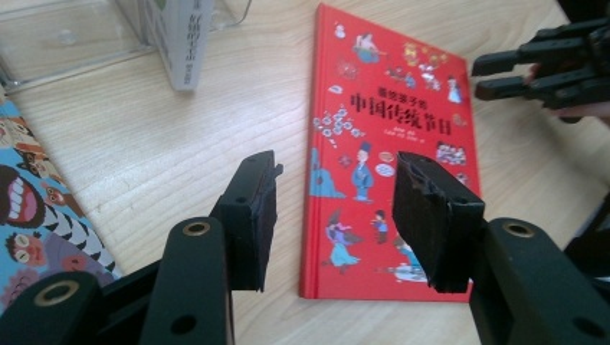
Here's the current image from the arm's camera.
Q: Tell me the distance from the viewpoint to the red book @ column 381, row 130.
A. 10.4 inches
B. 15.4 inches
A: A. 10.4 inches
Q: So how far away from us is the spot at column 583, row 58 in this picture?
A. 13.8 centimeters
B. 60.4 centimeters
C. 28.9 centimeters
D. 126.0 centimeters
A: C. 28.9 centimeters
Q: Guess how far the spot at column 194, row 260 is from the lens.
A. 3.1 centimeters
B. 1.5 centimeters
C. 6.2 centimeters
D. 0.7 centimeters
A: C. 6.2 centimeters
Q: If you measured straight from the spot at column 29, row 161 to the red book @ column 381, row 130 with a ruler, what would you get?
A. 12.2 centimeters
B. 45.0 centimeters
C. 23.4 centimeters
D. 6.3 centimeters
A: C. 23.4 centimeters
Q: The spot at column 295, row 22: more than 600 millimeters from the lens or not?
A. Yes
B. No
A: B. No
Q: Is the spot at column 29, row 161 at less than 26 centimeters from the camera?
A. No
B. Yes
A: B. Yes
